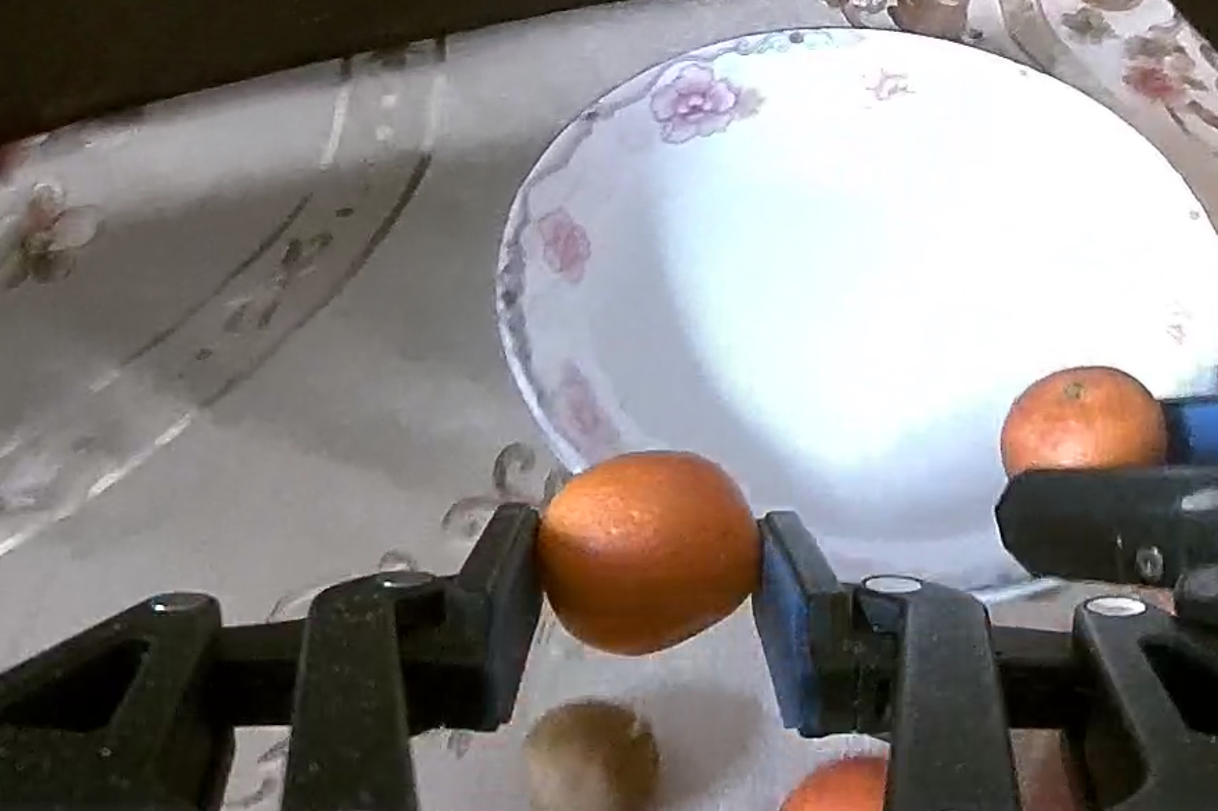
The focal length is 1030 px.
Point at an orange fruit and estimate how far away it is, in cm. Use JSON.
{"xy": [651, 545], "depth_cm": 13.6}
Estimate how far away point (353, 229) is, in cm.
29.8
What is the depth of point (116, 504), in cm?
23.4
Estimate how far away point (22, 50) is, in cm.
29.1
